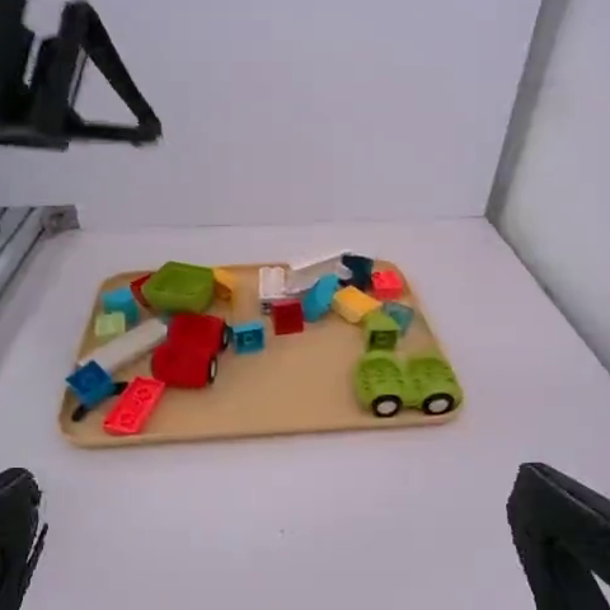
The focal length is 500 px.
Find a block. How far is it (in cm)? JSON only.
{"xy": [352, 304], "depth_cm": 56.1}
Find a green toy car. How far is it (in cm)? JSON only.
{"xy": [389, 386], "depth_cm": 45.8}
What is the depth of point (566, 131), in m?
0.61
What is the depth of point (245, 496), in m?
0.40
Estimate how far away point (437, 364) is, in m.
0.48
